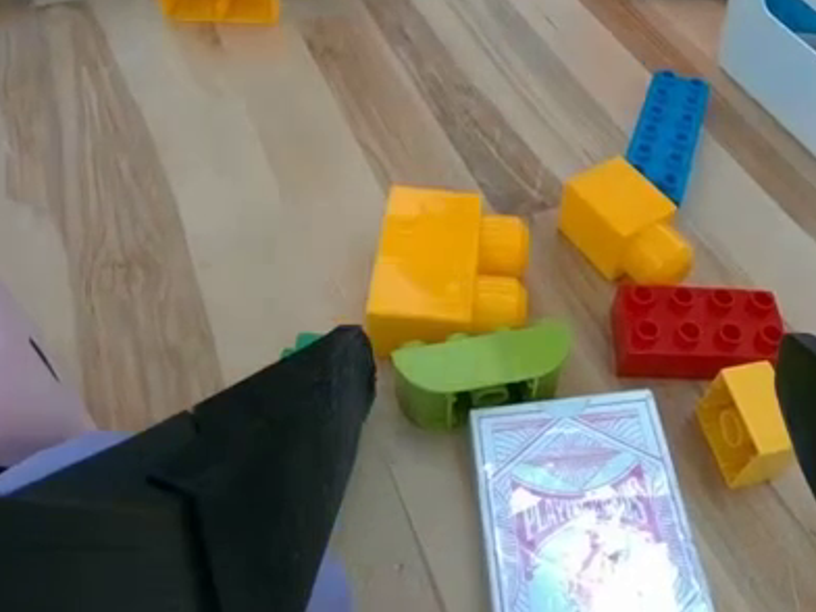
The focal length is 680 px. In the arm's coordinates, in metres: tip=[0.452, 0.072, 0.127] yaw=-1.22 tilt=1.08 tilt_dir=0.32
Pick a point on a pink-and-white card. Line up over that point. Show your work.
Pink-and-white card: pixel (588, 538)
Spot straight below the gripper: (525, 576)
Offset right in the picture ≈ 0.019 m
Offset up in the picture ≈ 0.012 m
Picture right, in the arm's axes = (cos(yaw), sin(yaw)) = (cos(-1.22), sin(-1.22)) = (0.344, -0.939)
Picture up, in the arm's axes = (-sin(yaw), cos(yaw)) = (0.939, 0.344)
Move = offset right × picture right + offset up × picture up = 0.019 × (0.344, -0.939) + 0.012 × (0.939, 0.344) = (0.018, -0.014) m
New position = tip + move = (0.452, 0.072) + (0.018, -0.014) = (0.470, 0.058) m
Length of the move = √(0.018² + (-0.014)²) = 0.023 m
Lined up before the move (within 0.02 m)? 0.023 ≥ 0.02, so no
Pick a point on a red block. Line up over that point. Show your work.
Red block: pixel (690, 332)
Spot straight below the gripper: (525, 576)
Offset right in the picture ≈ 0.064 m
Offset up in the picture ≈ 0.088 m
Picture right, in the arm's axes = (cos(yaw), sin(yaw)) = (cos(-1.22), sin(-1.22)) = (0.344, -0.939)
Picture up, in the arm's axes = (-sin(yaw), cos(yaw)) = (0.939, 0.344)
Move = offset right × picture right + offset up × picture up = 0.064 × (0.344, -0.939) + 0.088 × (0.939, 0.344) = (0.105, -0.030) m
New position = tip + move = (0.452, 0.072) + (0.105, -0.030) = (0.557, 0.042) m
Length of the move = √(0.105² + (-0.030)²) = 0.109 m
Lined up before the move (within 0.02 m)? 0.109 ≥ 0.02, so no
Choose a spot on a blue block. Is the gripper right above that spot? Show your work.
Blue block: pixel (663, 146)
Spot straight below the gripper: (525, 576)
Offset right in the picture ≈ 0.071 m
Offset up in the picture ≈ 0.203 m
Picture right, in the arm's axes = (cos(yaw), sin(yaw)) = (cos(-1.22), sin(-1.22)) = (0.344, -0.939)
Picture up, in the arm's axes = (-sin(yaw), cos(yaw)) = (0.939, 0.344)
Move = offset right × picture right + offset up × picture up = 0.071 × (0.344, -0.939) + 0.203 × (0.939, 0.344) = (0.215, 0.003) m
New position = tip + move = (0.452, 0.072) + (0.215, 0.003) = (0.667, 0.075) m
Length of the move = √(0.215² + 0.003²) = 0.215 m
Lined up (within 0.02 m)? 0.215 ≥ 0.02, so no
